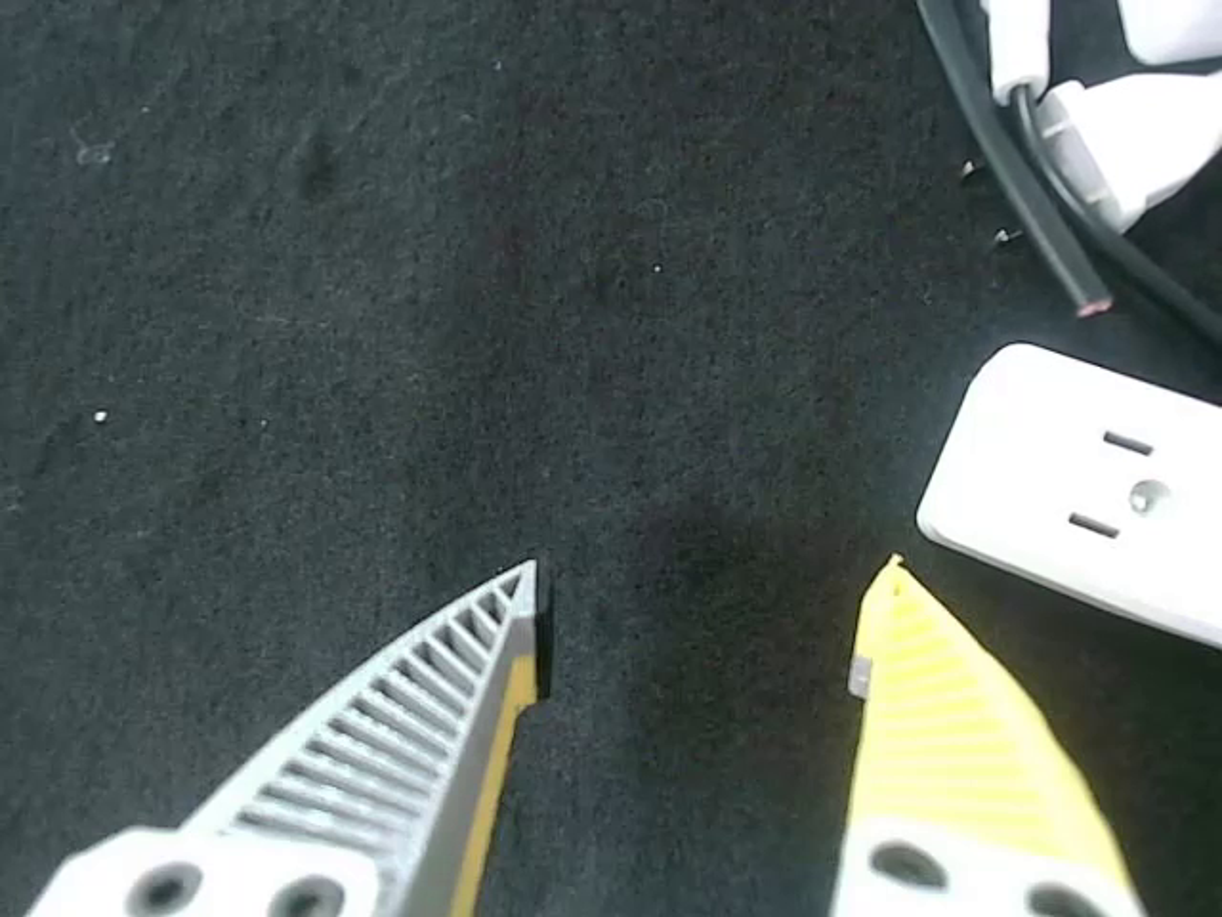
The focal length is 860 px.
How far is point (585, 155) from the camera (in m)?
0.149
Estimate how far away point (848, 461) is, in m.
0.135
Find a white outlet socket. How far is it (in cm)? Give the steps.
Location: (1089, 497)
Endpoints: (1064, 593), (1138, 381)
Apparent size = √((1138 − 1064)² + (593 − 381)²) = 225 px
True size ≈ 3.0 cm
Depth = focal length × true size / apparent size = 860 × 3.0 / 225 = 11.5 cm
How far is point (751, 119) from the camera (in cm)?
14.5
